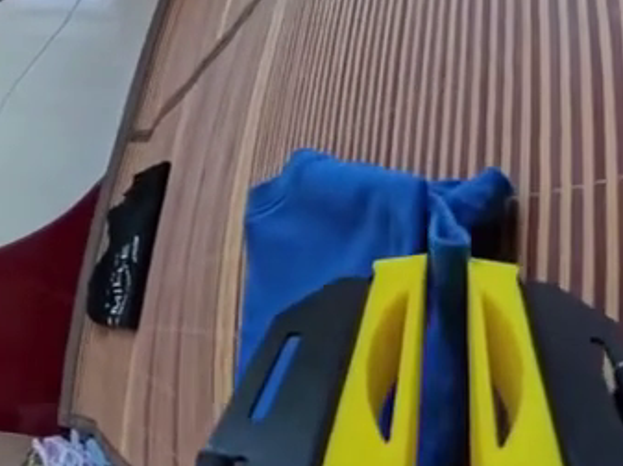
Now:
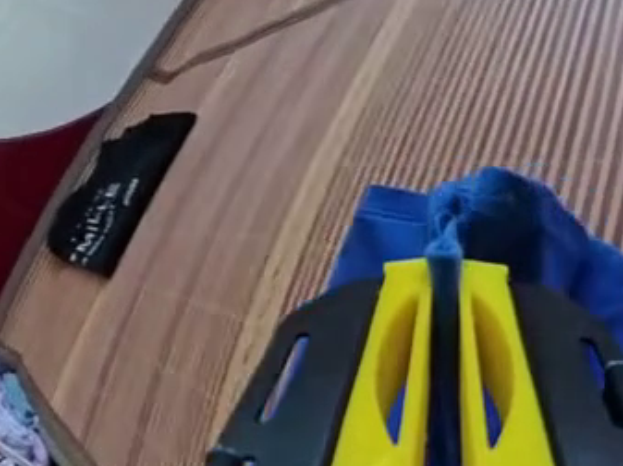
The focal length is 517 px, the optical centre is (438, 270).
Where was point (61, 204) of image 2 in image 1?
[90, 277]
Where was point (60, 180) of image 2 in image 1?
[83, 256]
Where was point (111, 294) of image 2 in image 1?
[140, 344]
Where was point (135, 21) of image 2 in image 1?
[105, 94]
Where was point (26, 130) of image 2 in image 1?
[44, 221]
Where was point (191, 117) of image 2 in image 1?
[166, 165]
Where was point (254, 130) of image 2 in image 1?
[202, 162]
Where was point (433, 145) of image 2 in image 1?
[305, 132]
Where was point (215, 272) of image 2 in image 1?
[194, 299]
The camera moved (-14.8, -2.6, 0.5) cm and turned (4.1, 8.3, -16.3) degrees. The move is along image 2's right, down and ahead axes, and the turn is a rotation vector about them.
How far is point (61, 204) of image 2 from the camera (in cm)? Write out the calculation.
Match in image 1: (90, 277)
Lens distortion: too large to triangulate
Depth by eye ≈ 102.8 cm
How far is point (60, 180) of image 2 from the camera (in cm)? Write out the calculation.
Match in image 1: (83, 256)
Lens distortion: too large to triangulate
Depth by eye ≈ 104.1 cm
